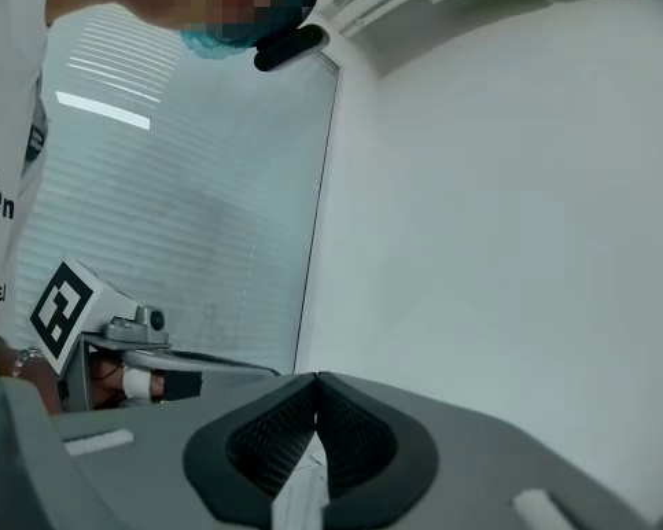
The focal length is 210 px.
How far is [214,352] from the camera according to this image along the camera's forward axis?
398 mm

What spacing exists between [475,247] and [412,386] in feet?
1.507

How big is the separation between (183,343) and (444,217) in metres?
0.805

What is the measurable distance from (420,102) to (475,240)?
73.6cm

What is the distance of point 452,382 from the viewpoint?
488 mm

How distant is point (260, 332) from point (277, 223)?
29.0cm

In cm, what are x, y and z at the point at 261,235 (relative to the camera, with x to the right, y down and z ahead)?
(-17.7, -7.6, 50.7)

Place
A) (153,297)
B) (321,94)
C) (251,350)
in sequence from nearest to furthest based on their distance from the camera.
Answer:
(153,297) → (251,350) → (321,94)

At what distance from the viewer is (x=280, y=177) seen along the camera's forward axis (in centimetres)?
56.0

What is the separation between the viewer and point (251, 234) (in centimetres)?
48.9

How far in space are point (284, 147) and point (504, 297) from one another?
75.3 cm

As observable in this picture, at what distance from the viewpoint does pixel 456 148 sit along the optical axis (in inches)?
25.59

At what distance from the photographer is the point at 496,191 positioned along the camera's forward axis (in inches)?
20.92

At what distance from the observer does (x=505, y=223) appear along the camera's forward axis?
0.497 meters

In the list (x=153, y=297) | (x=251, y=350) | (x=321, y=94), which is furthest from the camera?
(x=321, y=94)

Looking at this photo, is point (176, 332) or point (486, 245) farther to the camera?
point (486, 245)

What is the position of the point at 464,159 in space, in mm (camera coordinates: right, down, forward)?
(465, -370, 622)

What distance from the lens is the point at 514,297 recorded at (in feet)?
1.457

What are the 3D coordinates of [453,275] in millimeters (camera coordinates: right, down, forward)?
(367, 28, 576)

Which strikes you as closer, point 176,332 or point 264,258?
point 176,332

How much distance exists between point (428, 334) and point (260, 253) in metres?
0.537

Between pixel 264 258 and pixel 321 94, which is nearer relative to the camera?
pixel 264 258

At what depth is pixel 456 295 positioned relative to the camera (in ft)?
1.817
